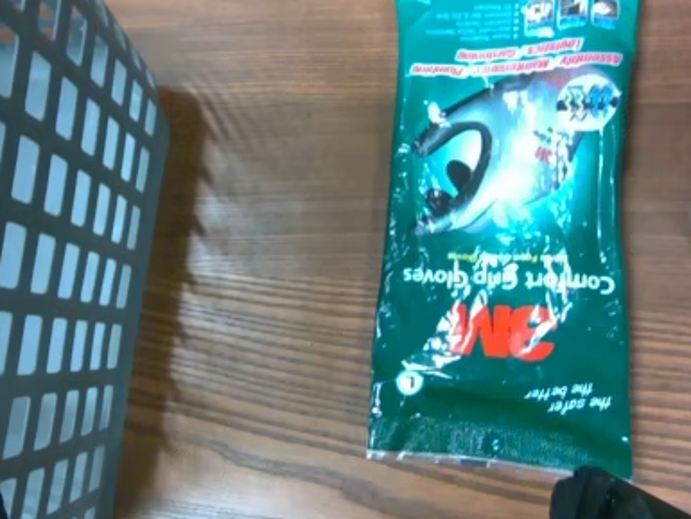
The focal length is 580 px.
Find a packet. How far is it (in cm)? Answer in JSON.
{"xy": [503, 320], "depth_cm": 33.1}
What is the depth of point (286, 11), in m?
0.406
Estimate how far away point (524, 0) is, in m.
0.345
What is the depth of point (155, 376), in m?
0.398
